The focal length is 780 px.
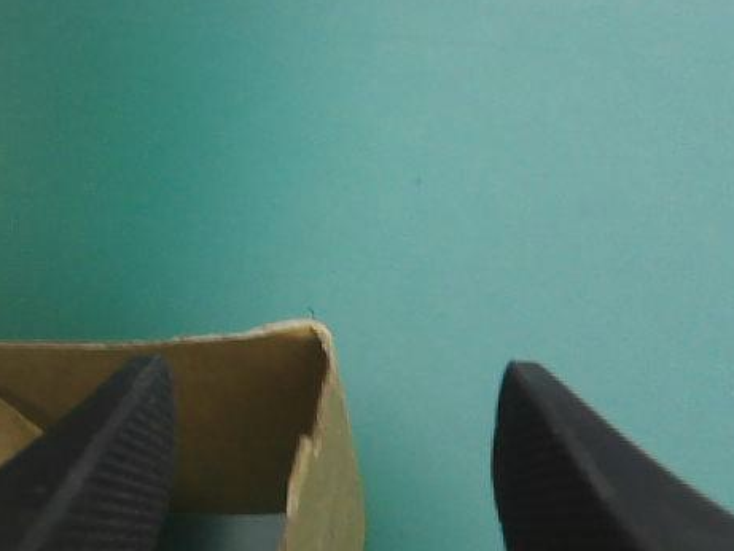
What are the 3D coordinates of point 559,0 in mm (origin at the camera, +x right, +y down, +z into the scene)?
(108, -155, 439)

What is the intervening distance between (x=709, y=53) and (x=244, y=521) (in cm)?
33.7

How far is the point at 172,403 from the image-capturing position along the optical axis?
0.12 metres

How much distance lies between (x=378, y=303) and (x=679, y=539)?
0.31 meters

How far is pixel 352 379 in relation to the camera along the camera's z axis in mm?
380

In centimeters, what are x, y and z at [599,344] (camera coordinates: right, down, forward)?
(10.9, 3.2, 38.2)

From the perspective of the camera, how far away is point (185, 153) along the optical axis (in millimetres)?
420

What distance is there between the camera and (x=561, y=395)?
110 millimetres

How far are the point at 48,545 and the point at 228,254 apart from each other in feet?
1.09

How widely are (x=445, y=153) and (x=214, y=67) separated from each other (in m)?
0.14

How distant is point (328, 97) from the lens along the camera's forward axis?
0.43m

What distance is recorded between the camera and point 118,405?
10.0 cm

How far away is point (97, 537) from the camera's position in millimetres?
90

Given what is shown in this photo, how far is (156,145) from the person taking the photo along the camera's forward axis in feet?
1.39

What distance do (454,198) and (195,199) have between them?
13.6 centimetres

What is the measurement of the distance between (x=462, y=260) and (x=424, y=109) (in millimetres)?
88

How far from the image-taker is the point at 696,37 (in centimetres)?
43.0

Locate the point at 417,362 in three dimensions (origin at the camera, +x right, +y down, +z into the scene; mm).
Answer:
(24, 41, 382)
